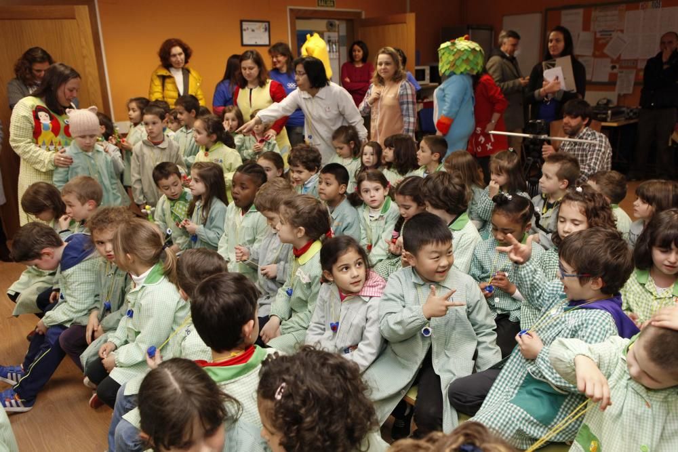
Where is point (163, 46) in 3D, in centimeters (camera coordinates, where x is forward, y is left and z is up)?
(562, 186, 190)

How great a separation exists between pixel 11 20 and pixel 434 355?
4.95 meters

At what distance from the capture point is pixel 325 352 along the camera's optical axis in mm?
1343

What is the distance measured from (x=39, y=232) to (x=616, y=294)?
258 centimetres

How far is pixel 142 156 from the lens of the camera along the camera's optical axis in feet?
14.2

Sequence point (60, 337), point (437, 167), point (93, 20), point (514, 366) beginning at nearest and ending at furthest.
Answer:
point (514, 366)
point (60, 337)
point (437, 167)
point (93, 20)

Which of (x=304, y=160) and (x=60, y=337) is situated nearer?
(x=60, y=337)

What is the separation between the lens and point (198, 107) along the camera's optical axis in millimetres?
5070

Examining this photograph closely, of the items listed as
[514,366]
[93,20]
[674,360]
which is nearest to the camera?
[674,360]

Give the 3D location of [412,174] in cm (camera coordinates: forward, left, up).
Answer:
(356, -49, 34)

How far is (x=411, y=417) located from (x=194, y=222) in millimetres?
1900

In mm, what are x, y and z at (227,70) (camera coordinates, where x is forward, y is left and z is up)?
(5723, 1199, 1669)

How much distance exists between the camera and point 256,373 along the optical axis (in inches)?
62.7

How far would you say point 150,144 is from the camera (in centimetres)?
430

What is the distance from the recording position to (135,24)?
6.09m

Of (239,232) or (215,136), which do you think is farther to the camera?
(215,136)

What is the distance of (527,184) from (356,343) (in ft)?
8.09

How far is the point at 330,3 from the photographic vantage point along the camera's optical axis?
750 centimetres

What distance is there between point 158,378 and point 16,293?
232cm

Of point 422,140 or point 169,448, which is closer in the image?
point 169,448

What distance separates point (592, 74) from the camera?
25.0ft

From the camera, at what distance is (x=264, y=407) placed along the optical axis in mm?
1281

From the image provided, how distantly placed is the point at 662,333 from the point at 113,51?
623 cm
